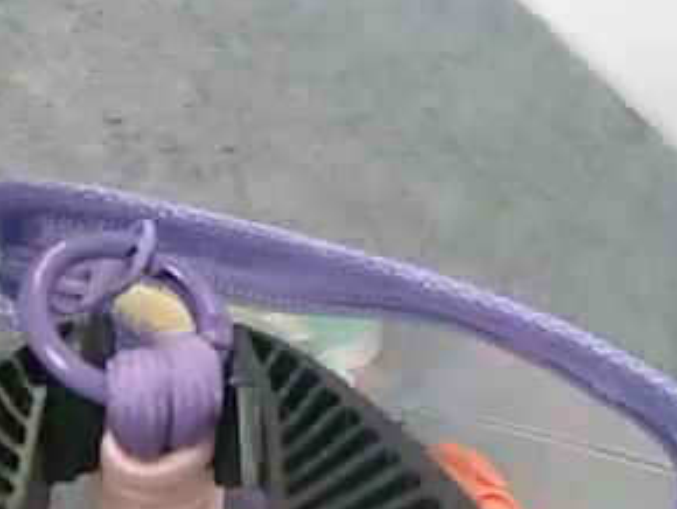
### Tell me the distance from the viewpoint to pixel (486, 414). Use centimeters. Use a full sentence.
The camera is separated from pixel (486, 414) by 37.2 cm.

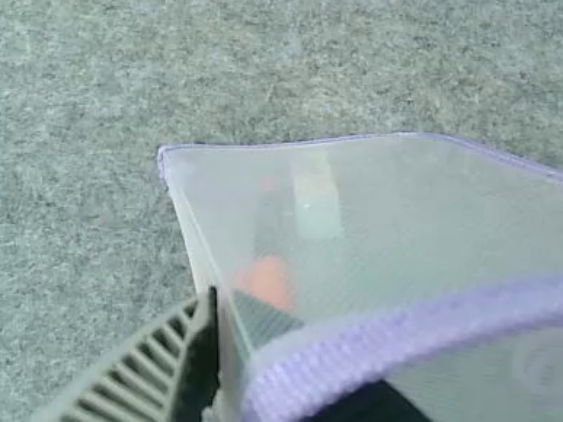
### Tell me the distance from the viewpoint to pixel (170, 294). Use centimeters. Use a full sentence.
The camera is separated from pixel (170, 294) by 27.4 cm.

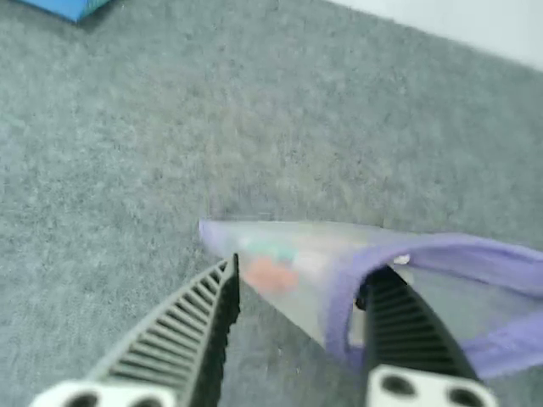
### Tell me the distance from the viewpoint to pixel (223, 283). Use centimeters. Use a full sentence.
The camera is separated from pixel (223, 283) by 11.7 cm.

